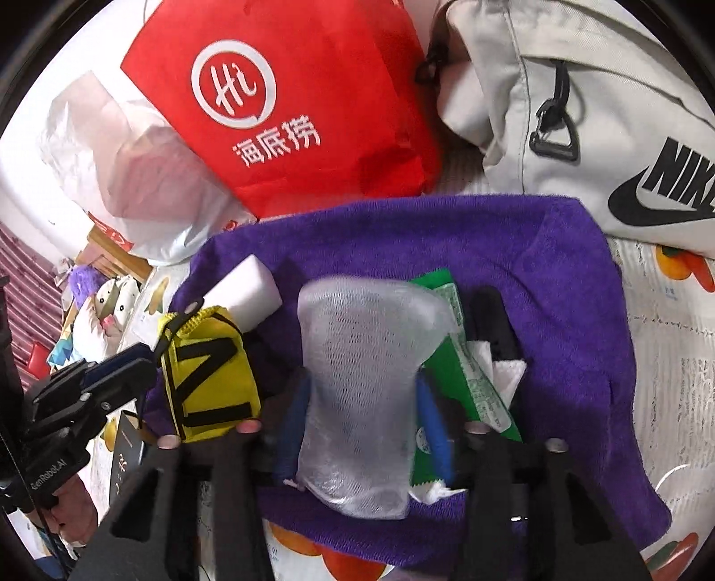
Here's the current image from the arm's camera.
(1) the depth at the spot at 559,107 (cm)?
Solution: Maybe 9.7 centimetres.
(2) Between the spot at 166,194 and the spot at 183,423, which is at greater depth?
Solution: The spot at 166,194 is further away.
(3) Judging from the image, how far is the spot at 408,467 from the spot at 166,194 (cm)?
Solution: ~35.3 centimetres
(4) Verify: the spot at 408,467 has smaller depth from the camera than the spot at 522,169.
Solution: Yes
